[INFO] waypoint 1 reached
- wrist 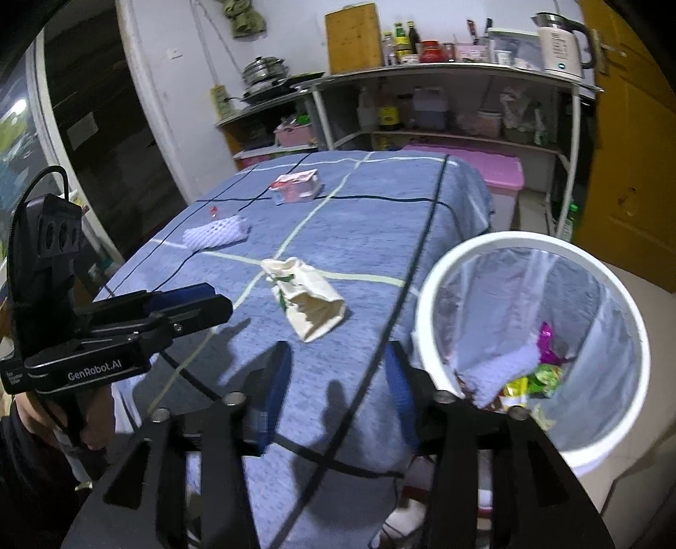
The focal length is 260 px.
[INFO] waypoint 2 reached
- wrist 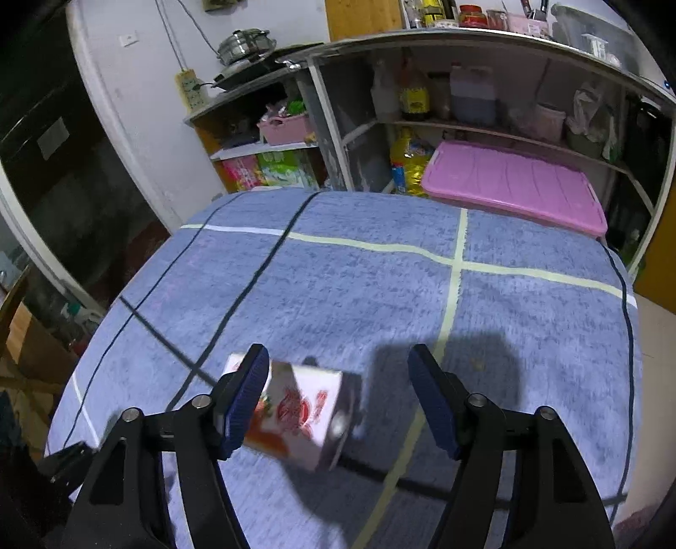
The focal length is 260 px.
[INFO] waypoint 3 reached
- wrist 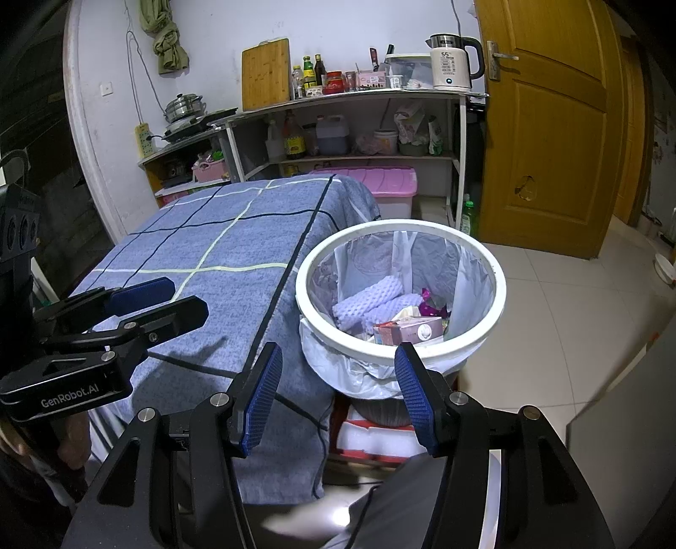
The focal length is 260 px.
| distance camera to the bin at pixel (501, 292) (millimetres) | 232 |
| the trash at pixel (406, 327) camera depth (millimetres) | 238 |
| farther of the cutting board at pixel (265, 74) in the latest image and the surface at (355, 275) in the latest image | cutting board at pixel (265, 74) in the latest image |
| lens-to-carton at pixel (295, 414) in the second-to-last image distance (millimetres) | 110 |
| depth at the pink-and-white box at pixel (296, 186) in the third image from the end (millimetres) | 378 |
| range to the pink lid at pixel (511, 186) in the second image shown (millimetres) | 515 |
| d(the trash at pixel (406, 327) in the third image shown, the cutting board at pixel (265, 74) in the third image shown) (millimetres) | 1530 |
